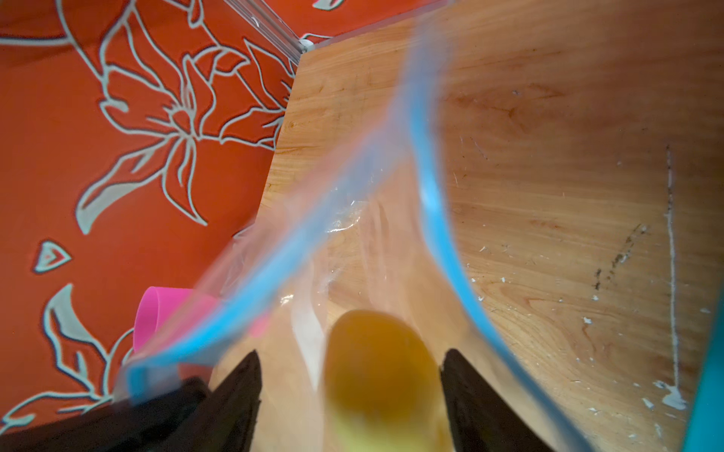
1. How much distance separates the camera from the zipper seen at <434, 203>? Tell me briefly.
Looks like 12.0 in.
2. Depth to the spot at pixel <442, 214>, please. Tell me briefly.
Roughly 11.7 in from the viewpoint.
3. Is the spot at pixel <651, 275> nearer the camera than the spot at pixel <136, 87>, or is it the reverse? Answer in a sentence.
The closer one is the spot at pixel <651, 275>.
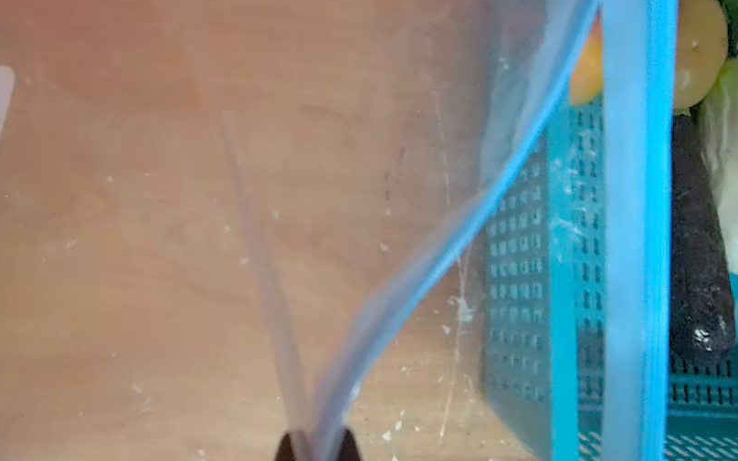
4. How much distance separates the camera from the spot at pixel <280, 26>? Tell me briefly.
Looks like 13.4 in.
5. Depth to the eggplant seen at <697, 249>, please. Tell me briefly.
Roughly 15.5 in from the viewpoint.
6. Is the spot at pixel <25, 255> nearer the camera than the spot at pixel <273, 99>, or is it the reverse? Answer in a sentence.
The closer one is the spot at pixel <25, 255>.
